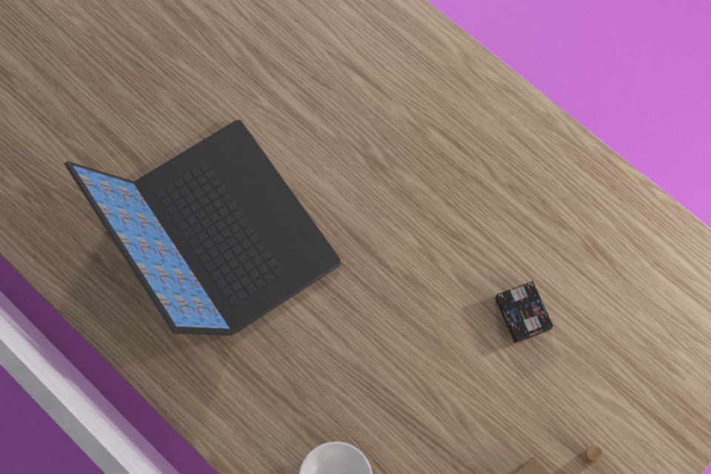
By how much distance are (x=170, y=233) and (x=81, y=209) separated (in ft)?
0.579

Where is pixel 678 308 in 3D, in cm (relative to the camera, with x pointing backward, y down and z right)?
(-179.9, 12.8, 57.6)

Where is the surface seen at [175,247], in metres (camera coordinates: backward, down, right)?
(-1.804, 0.019, -0.323)

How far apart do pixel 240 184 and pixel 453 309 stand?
1.485 feet

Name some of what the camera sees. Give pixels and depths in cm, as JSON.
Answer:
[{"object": "box", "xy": [523, 312], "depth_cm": 176.3}]

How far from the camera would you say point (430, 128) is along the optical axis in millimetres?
1913

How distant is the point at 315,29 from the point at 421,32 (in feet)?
0.689

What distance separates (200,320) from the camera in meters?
1.673

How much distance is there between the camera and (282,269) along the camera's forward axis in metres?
1.805

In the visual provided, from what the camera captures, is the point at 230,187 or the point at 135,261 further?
the point at 230,187

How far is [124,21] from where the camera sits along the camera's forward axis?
198.6cm

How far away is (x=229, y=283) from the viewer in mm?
1795

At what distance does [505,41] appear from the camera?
267.5 cm

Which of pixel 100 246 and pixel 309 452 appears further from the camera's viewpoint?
pixel 100 246

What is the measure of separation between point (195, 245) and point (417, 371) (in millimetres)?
458

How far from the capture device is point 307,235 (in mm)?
1827

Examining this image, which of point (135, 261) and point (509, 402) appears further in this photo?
point (509, 402)

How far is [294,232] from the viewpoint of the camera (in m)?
1.829
